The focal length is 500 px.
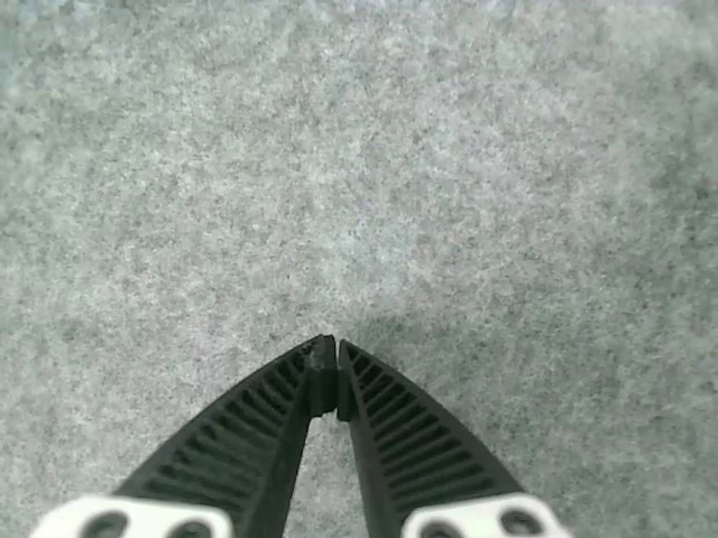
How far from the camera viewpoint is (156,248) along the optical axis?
0.14m

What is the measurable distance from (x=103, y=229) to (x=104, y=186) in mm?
13

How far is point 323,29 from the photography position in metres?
0.15

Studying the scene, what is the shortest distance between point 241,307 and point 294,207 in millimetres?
32

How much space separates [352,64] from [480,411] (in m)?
0.10

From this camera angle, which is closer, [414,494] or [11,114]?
[414,494]

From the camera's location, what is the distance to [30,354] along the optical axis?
14.5cm

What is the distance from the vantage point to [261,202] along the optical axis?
14.3cm

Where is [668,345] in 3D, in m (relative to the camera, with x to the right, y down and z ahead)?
(0.076, 0.019, 0.130)

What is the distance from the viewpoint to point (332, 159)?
142mm

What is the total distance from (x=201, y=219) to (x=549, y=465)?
11.5cm

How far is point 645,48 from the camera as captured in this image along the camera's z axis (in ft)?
0.45

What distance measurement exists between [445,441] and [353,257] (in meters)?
0.06

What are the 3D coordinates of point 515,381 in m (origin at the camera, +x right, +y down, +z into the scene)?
(0.038, 0.029, 0.132)

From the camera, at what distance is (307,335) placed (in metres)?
0.14

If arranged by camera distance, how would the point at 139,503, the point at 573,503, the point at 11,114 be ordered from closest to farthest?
the point at 139,503 → the point at 573,503 → the point at 11,114

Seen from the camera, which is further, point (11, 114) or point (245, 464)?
point (11, 114)

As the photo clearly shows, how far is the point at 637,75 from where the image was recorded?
13.7cm

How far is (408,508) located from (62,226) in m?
0.13

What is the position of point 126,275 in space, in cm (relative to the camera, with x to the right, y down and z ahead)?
(-7.0, 0.2, 14.5)

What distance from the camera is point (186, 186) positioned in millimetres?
145

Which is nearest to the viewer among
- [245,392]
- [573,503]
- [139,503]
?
[139,503]

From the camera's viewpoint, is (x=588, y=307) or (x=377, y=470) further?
(x=588, y=307)
